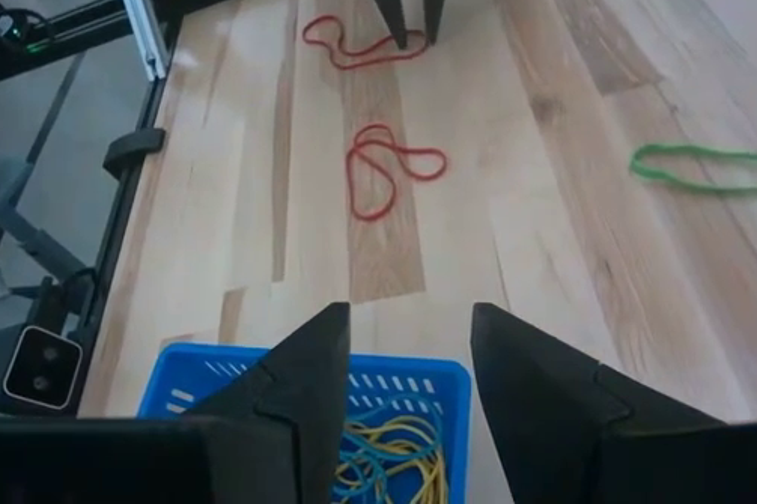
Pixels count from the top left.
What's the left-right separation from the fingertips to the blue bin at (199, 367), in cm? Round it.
left 9
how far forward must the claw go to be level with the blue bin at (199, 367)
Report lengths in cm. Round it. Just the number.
11
